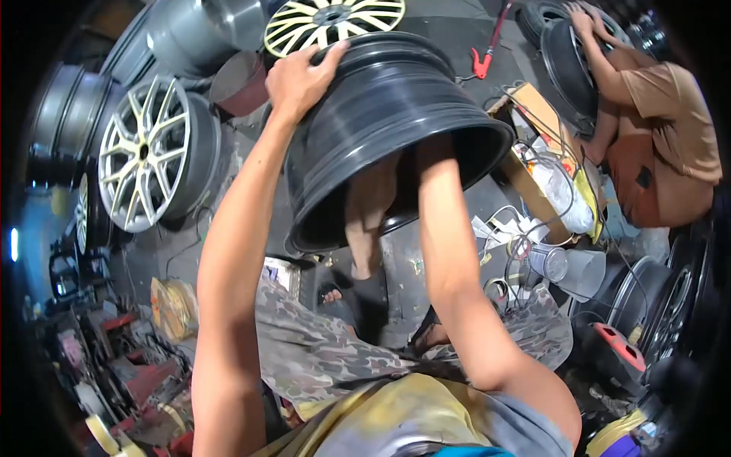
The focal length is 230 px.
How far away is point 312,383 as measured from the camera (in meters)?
0.347

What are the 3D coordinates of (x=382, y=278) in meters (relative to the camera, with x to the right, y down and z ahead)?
(0.034, 0.125, 0.722)

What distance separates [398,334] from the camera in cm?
73.8

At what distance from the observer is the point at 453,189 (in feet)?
1.072

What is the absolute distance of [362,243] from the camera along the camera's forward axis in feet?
1.775

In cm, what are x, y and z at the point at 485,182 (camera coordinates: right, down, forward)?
(36.4, -17.6, 67.0)

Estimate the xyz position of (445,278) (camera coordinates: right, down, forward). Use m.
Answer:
(0.105, 0.058, 0.319)

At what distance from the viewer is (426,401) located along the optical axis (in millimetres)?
196

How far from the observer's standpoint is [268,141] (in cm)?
24.1

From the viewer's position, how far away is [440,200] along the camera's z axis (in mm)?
327

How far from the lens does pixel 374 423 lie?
17.8cm

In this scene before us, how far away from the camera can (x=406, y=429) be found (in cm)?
15.5
